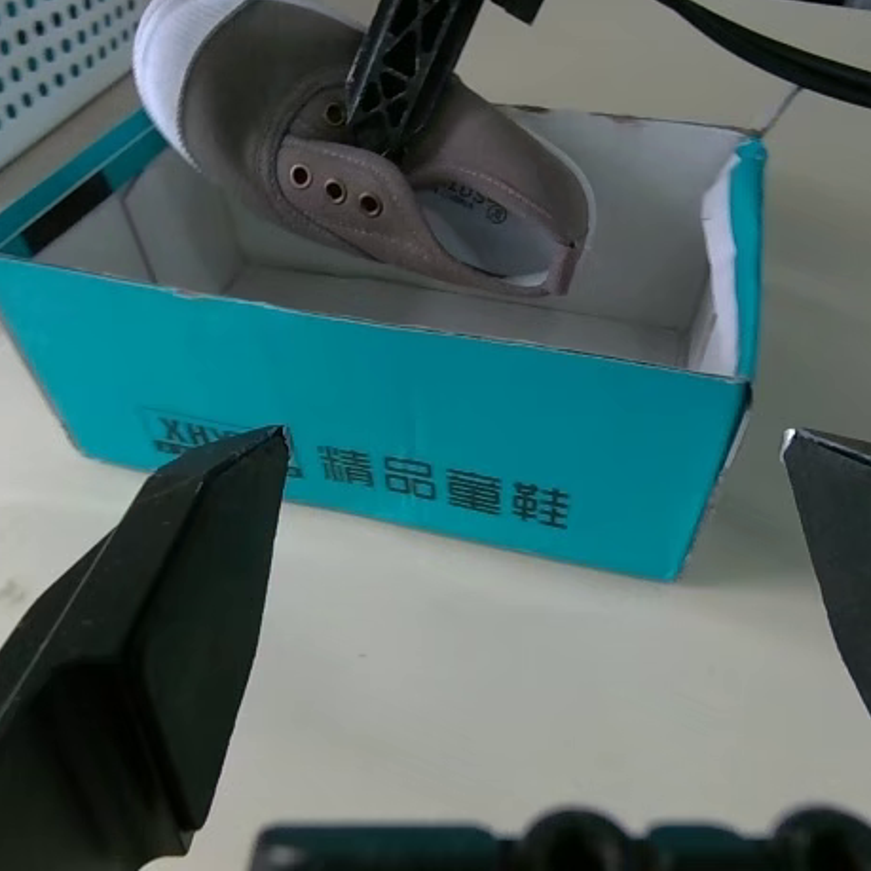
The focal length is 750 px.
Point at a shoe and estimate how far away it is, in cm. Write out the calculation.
Location: (241, 63)
Edge pixels: (139, 25), (574, 267)
Size in pixels = √((574 - 139)² + (267 - 25)²) = 498 px
Physical size ≈ 12.9 cm
Depth = focal length × physical size / size in pixels = 750 × 12.9 / 498 = 19.4 cm
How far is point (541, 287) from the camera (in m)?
0.212
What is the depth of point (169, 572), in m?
0.066
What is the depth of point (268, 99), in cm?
18.7
